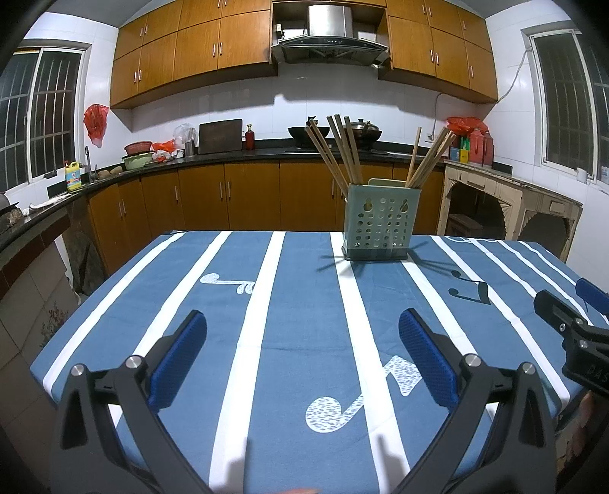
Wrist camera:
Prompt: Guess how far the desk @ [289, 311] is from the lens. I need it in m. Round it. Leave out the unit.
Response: 0.3

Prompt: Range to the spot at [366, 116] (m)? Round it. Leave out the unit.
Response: 1.8

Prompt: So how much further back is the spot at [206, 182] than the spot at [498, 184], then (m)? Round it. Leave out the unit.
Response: 0.7

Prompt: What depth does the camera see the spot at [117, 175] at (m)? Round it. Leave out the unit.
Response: 1.3

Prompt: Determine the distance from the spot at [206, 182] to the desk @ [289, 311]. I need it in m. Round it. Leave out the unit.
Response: 1.5

